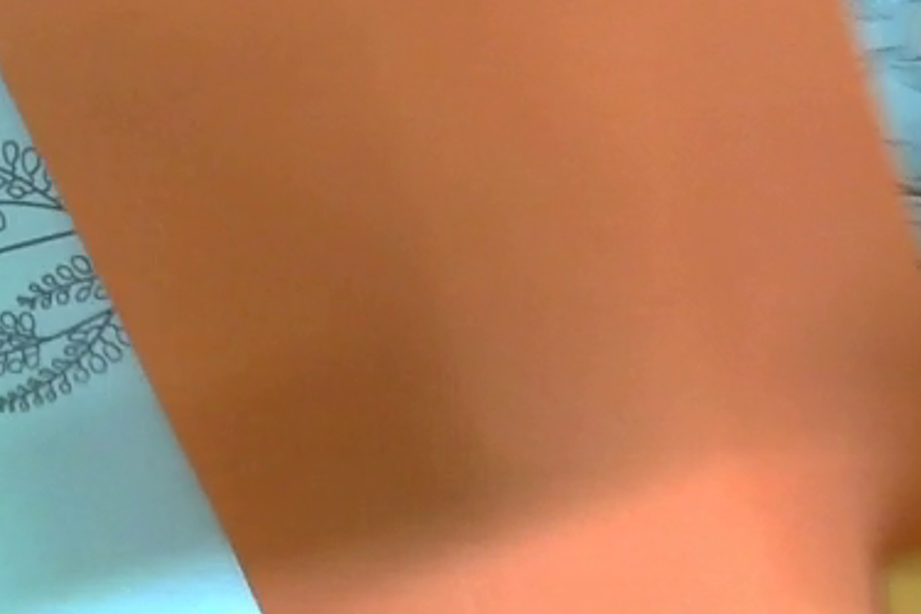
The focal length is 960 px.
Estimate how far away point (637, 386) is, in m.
0.130
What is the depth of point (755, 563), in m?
0.139
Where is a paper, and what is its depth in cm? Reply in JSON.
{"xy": [470, 286], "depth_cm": 12.2}
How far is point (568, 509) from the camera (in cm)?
13.1
